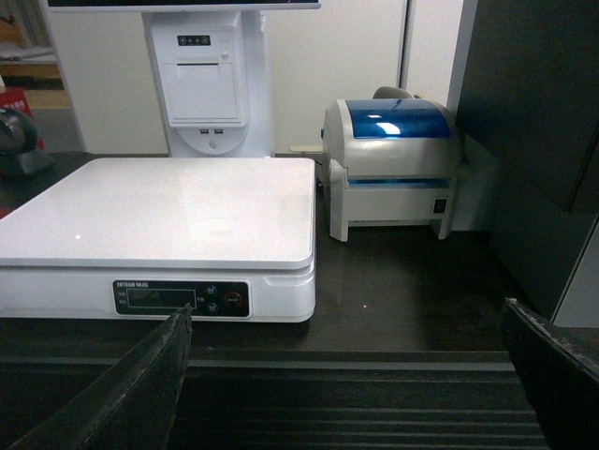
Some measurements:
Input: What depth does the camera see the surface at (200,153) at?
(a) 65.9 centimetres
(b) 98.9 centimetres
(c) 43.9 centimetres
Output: a
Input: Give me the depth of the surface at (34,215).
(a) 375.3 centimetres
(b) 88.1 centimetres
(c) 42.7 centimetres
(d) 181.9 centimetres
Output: c
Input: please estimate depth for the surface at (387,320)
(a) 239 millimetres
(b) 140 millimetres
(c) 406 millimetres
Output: c
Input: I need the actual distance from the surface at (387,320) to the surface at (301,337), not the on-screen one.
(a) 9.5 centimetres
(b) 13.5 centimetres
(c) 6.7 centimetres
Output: a
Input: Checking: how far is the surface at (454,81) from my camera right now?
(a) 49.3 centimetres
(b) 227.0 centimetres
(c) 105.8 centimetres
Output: a
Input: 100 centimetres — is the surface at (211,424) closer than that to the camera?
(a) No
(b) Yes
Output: b
